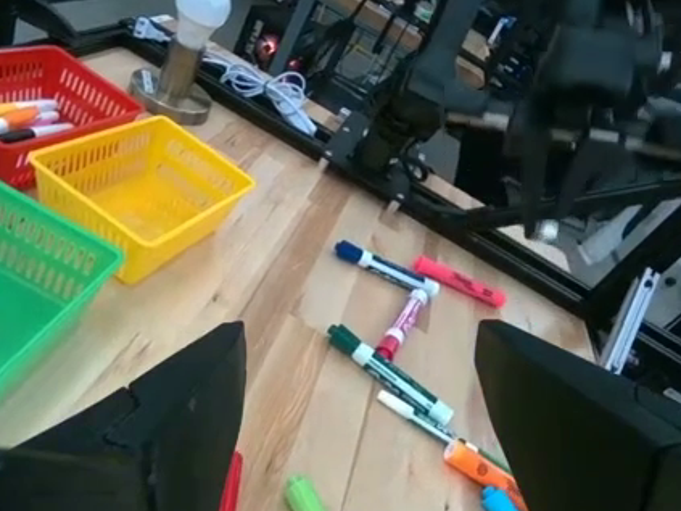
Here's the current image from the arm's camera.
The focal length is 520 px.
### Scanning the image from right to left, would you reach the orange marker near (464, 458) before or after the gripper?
before

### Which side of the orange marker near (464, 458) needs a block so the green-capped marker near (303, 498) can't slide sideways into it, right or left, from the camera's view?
left

